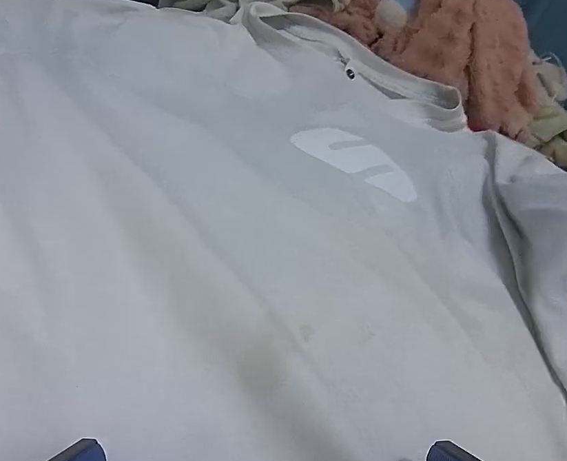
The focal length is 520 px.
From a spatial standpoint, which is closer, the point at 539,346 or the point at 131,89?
the point at 539,346

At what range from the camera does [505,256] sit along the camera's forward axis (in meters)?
0.354

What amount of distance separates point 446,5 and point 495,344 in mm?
889

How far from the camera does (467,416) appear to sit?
0.633 ft

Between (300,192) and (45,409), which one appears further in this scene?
(300,192)

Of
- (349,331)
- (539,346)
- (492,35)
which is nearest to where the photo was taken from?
(349,331)

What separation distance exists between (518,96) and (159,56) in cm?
97.3

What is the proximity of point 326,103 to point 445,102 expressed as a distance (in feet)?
0.574

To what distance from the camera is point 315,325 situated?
20.4 cm

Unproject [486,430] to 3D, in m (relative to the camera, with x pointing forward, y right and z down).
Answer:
(0.193, 0.087, 0.081)

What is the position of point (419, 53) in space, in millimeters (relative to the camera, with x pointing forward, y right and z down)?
(965, 268, -362)

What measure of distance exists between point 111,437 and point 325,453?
0.070 m

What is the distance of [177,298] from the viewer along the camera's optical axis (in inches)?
7.77

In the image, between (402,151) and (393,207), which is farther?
(402,151)

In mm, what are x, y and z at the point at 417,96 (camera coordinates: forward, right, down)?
(512, 138, -142)

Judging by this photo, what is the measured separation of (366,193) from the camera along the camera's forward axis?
1.043 ft

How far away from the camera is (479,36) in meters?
0.977

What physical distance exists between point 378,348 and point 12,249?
6.16 inches

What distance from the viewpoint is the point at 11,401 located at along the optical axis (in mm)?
141

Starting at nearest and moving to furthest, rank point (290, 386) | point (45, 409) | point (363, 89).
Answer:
1. point (45, 409)
2. point (290, 386)
3. point (363, 89)

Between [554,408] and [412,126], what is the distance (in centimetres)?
29.2

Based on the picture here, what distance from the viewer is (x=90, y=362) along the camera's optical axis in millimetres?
163

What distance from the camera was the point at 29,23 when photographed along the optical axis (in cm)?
34.2
